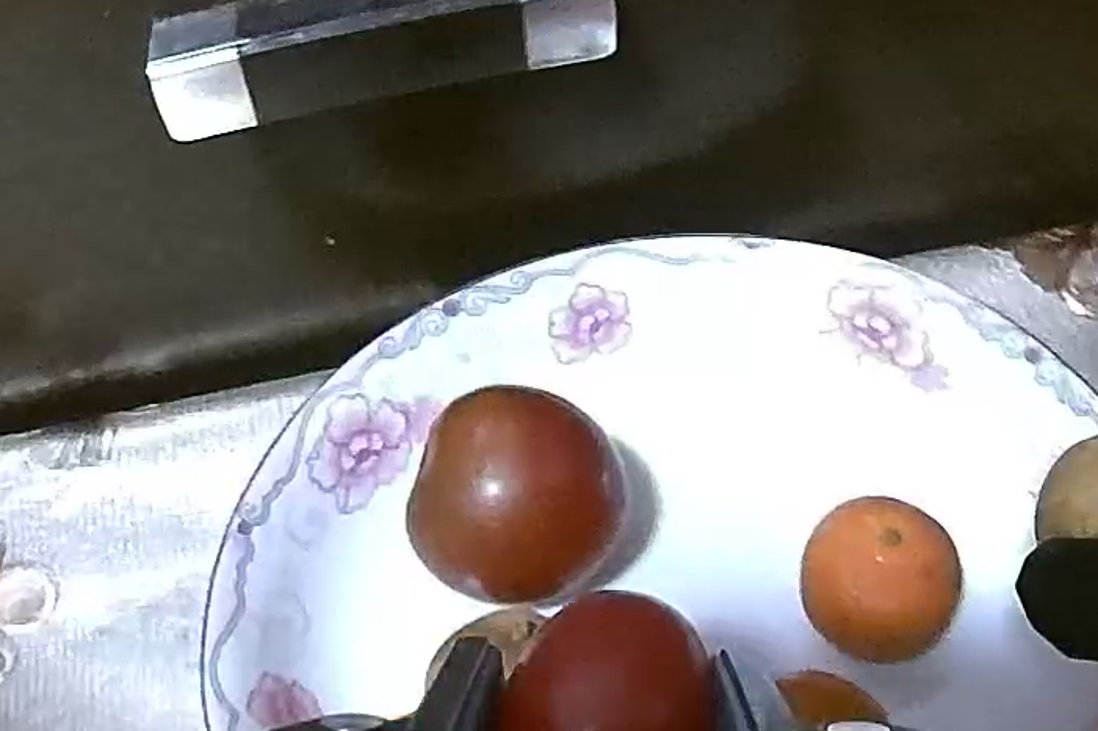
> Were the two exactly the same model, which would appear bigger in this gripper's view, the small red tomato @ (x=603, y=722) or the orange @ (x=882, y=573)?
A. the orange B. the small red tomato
B
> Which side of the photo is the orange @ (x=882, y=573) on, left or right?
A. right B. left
A
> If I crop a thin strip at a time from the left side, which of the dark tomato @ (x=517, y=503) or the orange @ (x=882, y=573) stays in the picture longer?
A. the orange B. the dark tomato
A
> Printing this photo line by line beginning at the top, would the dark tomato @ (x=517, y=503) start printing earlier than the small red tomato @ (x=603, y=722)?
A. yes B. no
A
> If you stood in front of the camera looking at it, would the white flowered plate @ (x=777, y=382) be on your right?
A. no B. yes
A
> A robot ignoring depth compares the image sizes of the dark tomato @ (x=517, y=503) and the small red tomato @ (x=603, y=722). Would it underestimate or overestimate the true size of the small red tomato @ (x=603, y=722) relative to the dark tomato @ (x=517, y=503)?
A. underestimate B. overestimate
B
